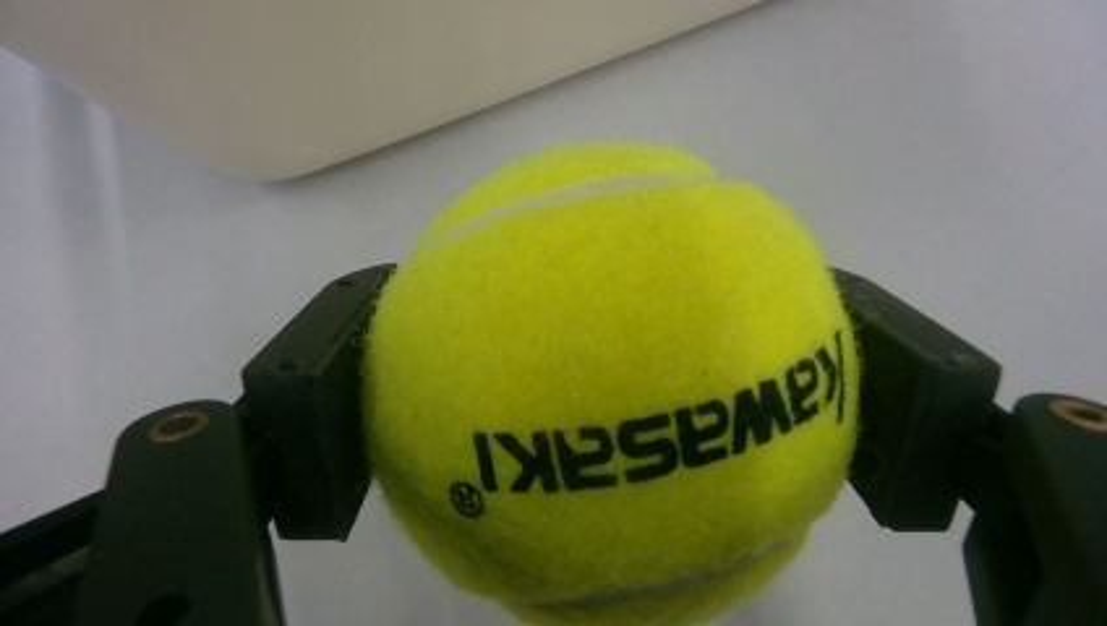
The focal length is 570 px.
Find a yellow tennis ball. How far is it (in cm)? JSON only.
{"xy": [612, 356], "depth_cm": 6.3}
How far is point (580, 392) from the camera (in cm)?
6.3
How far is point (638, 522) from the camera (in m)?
0.065
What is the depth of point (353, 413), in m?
0.081
